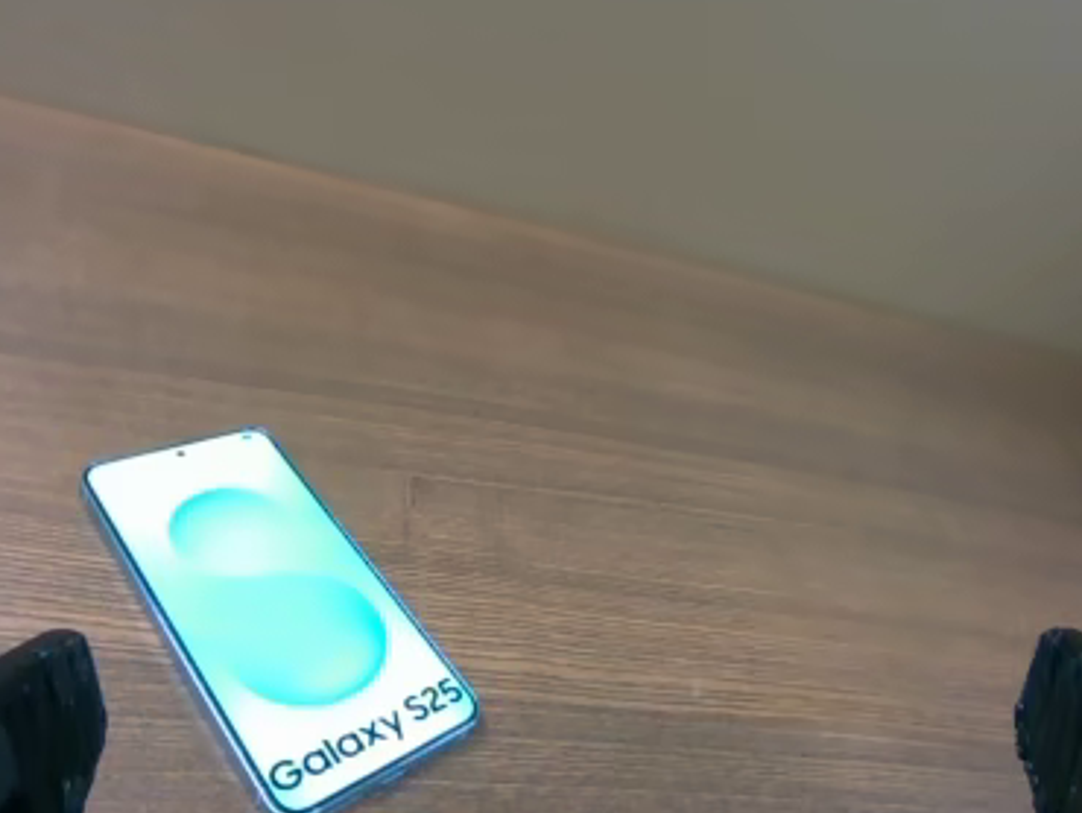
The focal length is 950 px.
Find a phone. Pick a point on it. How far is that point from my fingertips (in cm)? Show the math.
Where the fingertips would meet: at (558, 681), depth ≈ 9.5 cm
Phone: at (337, 694), depth ≈ 27.8 cm
Forward = object depth − fingertip depth = 27.8 − 9.5 = 18.3 cm
Right of the fingertips ≈ -6.7 cm
Down from the fingertips ≈ 6.9 cm
Distance = √(forward² + right² + down²) = √(18.3² + (-6.7)² + 6.9²) = 20.7 cm
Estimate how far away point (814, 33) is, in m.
0.603
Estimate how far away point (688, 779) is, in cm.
30.4
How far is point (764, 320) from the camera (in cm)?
63.4
